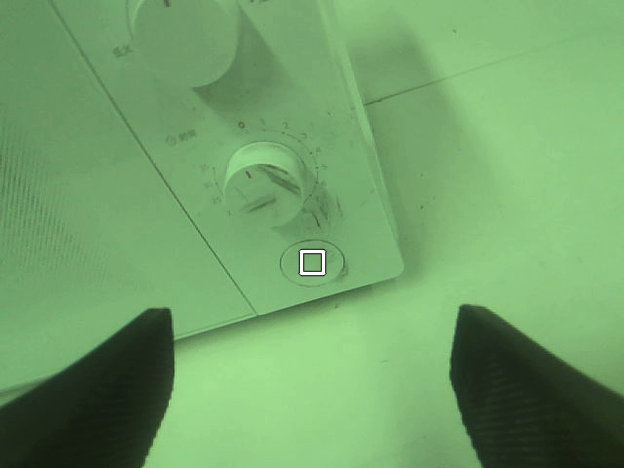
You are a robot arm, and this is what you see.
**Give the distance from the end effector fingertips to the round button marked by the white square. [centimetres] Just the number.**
14.7

